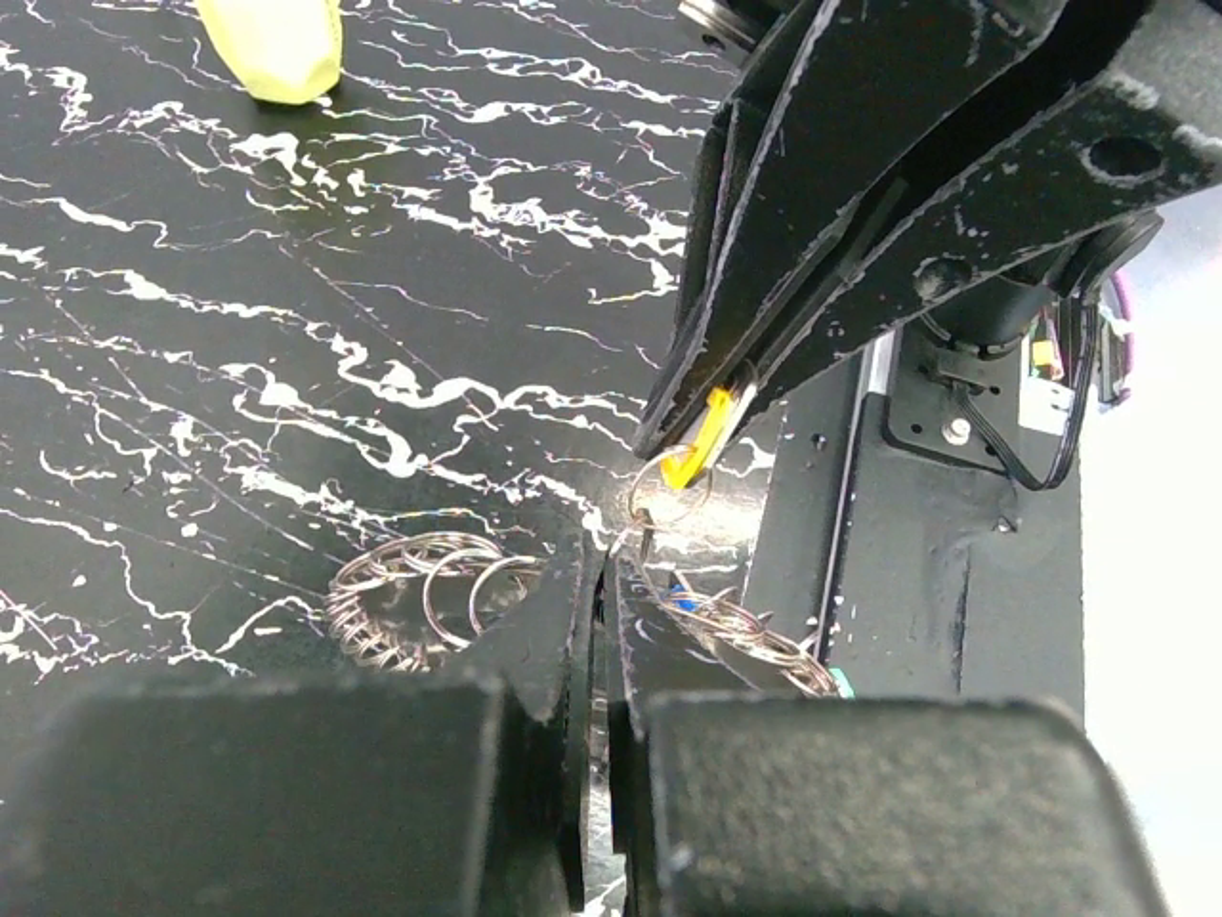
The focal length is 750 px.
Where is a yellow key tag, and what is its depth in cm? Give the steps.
Pixel: (281, 46)
Endpoints: (218, 52), (340, 52)
Size in the image = 340 - 218 = 122 px
Physical size ≈ 7.1 cm
Distance from the camera = focal length * physical size / size in the image = 750 * 7.1 / 122 = 43.6 cm
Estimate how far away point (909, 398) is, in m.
0.403
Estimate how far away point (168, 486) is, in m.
0.354
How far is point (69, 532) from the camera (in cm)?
34.0
